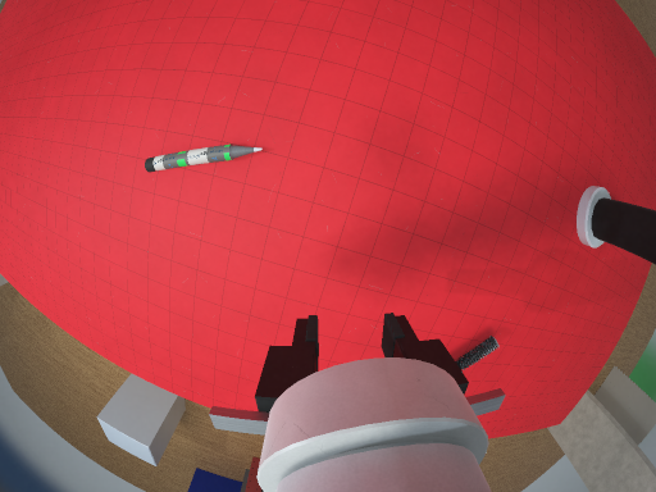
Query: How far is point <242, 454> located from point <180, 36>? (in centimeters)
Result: approx. 204.9 cm
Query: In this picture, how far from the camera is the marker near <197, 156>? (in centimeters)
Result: approx. 21.8 cm
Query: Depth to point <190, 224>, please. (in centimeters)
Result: approx. 25.1 cm
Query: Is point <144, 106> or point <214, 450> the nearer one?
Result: point <144, 106>
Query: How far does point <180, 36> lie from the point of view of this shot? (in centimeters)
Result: approx. 19.3 cm
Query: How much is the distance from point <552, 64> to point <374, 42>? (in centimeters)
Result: approx. 25.3 cm
